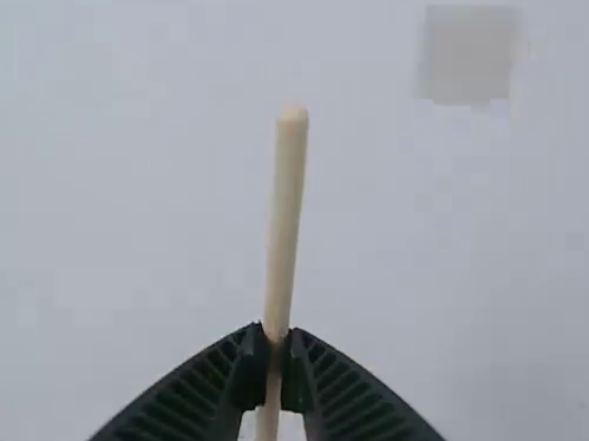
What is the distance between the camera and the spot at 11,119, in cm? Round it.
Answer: It's about 40 centimeters away.
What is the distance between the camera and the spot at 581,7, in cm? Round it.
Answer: It's about 30 centimeters away.
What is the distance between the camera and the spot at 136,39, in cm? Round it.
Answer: It's about 36 centimeters away.
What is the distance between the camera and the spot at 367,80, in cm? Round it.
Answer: It's about 35 centimeters away.
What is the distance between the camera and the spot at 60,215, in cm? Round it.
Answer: It's about 43 centimeters away.
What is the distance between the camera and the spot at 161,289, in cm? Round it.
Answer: It's about 43 centimeters away.
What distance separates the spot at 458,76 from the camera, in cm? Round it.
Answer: The camera is 33 centimeters from the spot at 458,76.
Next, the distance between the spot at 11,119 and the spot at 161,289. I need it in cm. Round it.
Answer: Just about 17 centimeters.
